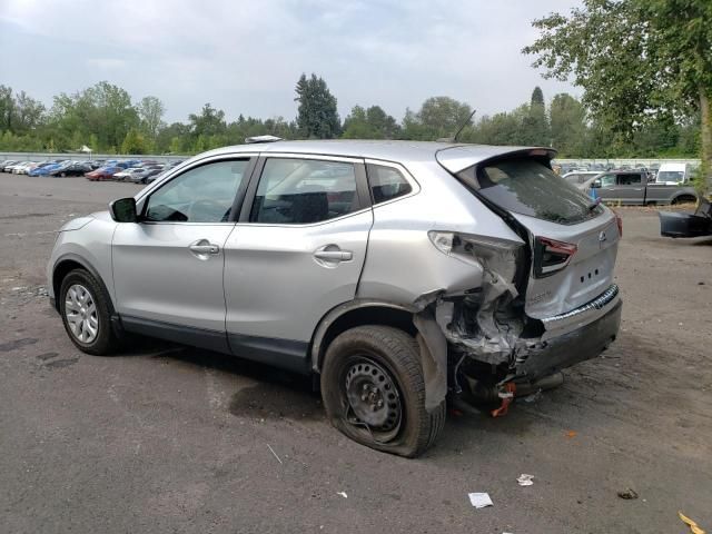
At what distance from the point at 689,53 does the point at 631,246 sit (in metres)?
9.26

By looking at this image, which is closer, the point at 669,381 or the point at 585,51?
the point at 669,381

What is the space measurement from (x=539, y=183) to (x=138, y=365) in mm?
3448

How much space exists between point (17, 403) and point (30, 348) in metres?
1.31

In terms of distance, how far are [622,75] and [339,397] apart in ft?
68.9

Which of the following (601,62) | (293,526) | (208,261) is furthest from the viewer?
(601,62)

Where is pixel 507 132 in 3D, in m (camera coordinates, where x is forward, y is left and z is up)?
(59.69, -14.60, 12.89)

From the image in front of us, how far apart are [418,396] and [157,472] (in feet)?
4.94

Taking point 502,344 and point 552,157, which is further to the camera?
point 552,157

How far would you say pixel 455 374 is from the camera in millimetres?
3516

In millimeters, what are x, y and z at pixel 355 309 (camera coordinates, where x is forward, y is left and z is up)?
(3637, 3, -251)

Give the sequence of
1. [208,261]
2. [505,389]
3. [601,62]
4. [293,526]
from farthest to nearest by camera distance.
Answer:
[601,62] → [208,261] → [505,389] → [293,526]

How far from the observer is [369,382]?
144 inches

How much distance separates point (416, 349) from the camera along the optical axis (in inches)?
137

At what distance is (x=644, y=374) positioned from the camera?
4.93 meters

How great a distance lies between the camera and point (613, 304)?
407cm

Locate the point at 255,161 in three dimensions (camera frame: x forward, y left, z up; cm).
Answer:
(430, 70, 73)

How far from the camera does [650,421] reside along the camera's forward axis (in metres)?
4.09

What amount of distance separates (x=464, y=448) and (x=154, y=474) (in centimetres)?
180

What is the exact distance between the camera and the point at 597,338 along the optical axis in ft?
12.6

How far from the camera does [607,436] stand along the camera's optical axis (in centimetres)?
388

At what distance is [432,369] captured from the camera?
3.38 metres

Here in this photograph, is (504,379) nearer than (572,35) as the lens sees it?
Yes
